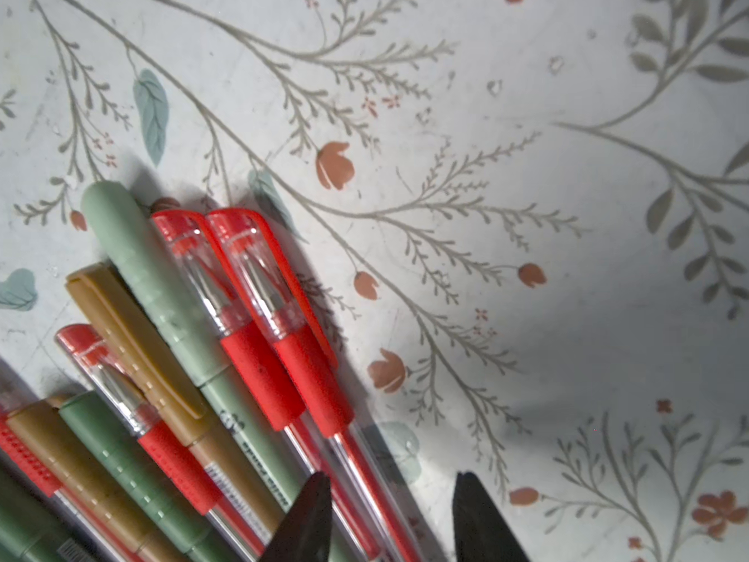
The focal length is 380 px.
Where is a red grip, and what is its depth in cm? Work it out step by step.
Location: (170, 454)
Edges: (150, 430), (213, 506)
Size in pixels = sqrt((213 - 150)^2 + (506 - 430)^2) = 99 px
True size ≈ 2.9 cm
Distance from the camera = focal length * true size / size in pixels = 380 * 2.9 / 99 = 11.1 cm
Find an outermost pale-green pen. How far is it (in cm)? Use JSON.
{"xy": [133, 244], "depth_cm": 10.2}
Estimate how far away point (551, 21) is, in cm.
8.6
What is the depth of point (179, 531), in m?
0.117
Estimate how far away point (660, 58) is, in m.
0.084
